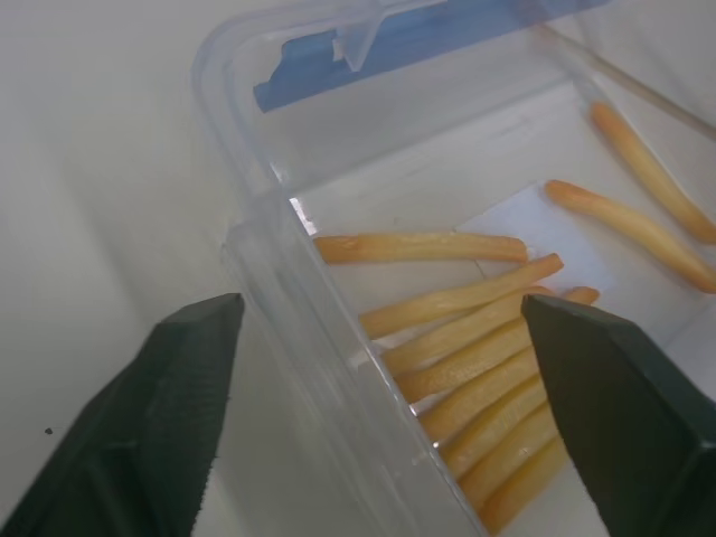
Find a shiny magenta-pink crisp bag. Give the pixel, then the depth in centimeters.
I don't see any shiny magenta-pink crisp bag in this image.
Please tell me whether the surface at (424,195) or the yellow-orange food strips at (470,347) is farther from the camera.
In terms of distance to the camera, between the surface at (424,195) and the yellow-orange food strips at (470,347) the larger belongs to the surface at (424,195).
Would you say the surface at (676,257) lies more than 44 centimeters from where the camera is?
No
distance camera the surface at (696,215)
The depth at the surface at (696,215) is 19.5 centimeters.
